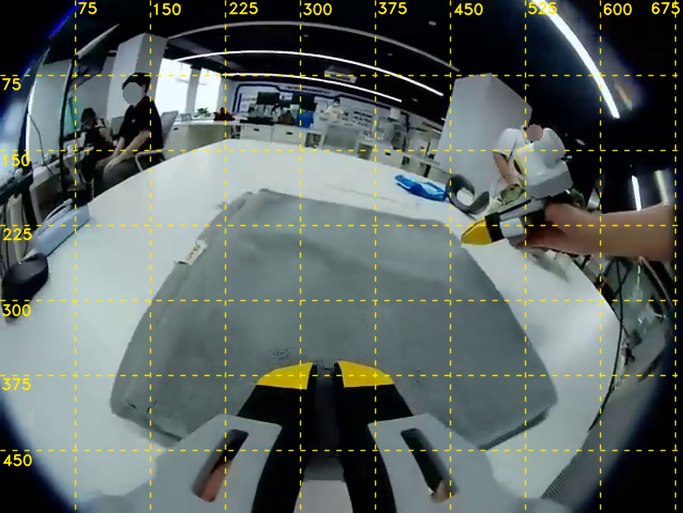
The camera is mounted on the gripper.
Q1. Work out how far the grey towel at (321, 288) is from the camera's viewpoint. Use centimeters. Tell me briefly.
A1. The depth of the grey towel at (321, 288) is 19.8 cm.

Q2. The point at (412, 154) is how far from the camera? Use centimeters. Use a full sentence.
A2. Relative to the camera, the point at (412, 154) sits at a depth of 312.4 cm.

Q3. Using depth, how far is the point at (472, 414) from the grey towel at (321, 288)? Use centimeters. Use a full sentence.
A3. The distance from the point at (472, 414) to the grey towel at (321, 288) is 16.5 cm.

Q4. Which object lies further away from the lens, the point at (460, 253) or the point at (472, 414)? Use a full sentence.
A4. Comparing how far the point at (460, 253) and the point at (472, 414) are from the camera, the farther is the point at (460, 253).

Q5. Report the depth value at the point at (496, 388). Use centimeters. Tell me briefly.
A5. The depth of the point at (496, 388) is 13.3 cm.

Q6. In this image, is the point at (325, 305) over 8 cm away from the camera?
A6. yes

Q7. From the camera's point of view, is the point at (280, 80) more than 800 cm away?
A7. no

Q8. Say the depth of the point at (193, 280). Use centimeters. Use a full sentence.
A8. The camera is separated from the point at (193, 280) by 16.6 cm.

